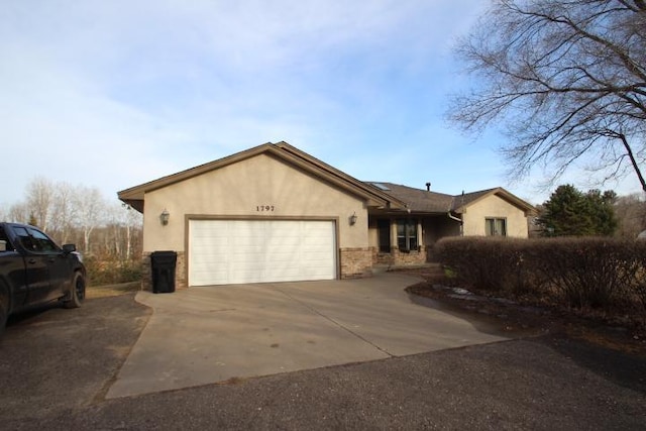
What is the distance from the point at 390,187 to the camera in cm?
2539

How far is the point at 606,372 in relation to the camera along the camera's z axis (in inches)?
191

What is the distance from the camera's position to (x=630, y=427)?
355 centimetres

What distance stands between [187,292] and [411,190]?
690 inches

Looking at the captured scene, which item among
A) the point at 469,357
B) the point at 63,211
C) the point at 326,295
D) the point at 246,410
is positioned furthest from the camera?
the point at 63,211

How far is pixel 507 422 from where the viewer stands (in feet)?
11.9

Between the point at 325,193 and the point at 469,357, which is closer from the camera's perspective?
the point at 469,357

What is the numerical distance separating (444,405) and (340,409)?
1.01 metres

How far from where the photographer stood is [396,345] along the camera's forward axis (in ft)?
19.5

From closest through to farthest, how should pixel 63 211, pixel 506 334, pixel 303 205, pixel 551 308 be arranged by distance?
pixel 506 334, pixel 551 308, pixel 303 205, pixel 63 211

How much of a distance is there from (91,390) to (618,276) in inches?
319

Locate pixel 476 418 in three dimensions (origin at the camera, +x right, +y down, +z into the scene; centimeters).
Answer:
(138, 182, 369)

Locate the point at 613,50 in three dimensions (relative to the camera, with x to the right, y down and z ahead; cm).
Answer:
(704, -399, 998)

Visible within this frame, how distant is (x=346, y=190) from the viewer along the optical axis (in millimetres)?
14633

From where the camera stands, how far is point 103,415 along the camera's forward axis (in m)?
3.72

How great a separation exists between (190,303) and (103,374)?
4.86 meters

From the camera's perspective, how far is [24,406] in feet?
12.9

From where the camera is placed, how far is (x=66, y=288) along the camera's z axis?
823 cm

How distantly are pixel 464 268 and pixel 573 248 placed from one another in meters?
3.85

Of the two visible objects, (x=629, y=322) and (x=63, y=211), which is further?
(x=63, y=211)

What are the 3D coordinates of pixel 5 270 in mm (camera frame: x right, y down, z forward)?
(-4477, 769, 5797)

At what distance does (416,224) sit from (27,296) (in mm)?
18429

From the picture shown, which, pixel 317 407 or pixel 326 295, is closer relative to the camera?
pixel 317 407
